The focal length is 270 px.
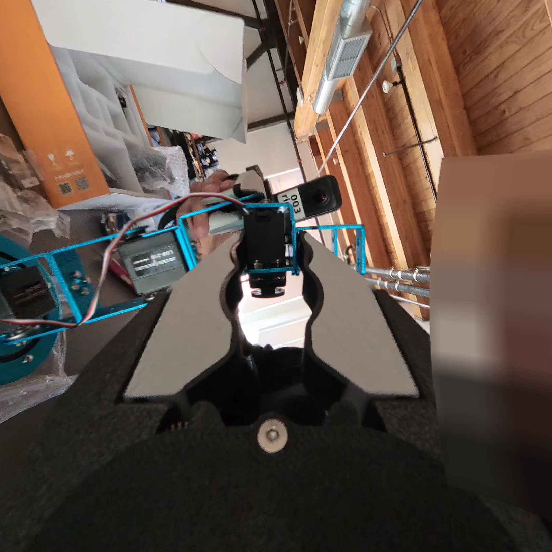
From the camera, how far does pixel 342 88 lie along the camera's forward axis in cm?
450.0

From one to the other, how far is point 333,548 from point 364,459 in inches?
0.53

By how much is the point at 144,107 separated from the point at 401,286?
11.414 feet

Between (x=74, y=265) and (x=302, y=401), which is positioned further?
(x=302, y=401)

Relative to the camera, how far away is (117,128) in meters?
0.561

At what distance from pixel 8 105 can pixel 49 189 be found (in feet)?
0.378

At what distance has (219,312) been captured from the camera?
0.279ft

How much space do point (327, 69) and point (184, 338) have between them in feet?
13.701

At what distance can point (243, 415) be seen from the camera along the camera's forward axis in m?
0.350

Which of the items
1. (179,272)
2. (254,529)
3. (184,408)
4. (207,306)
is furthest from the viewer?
(179,272)

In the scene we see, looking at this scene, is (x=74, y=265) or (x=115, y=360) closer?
(x=115, y=360)

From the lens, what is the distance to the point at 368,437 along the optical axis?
0.175 feet

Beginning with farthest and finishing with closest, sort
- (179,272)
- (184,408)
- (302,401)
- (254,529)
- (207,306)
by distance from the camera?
(302,401), (179,272), (207,306), (184,408), (254,529)

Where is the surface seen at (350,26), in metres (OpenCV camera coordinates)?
(0.767, -2.567, 2.624)

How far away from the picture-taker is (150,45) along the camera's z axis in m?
0.348

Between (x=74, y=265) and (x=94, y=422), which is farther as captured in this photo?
(x=74, y=265)

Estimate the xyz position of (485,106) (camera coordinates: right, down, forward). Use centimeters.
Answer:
(174.8, -141.9, 217.6)

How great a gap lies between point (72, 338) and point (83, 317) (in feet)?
0.768

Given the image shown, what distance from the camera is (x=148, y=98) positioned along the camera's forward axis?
25.35 inches

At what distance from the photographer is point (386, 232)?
467.4 cm

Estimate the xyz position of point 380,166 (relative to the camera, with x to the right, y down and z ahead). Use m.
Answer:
(1.399, -1.483, 3.557)

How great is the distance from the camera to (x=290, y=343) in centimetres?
470.7

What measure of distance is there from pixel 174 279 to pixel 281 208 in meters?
0.104
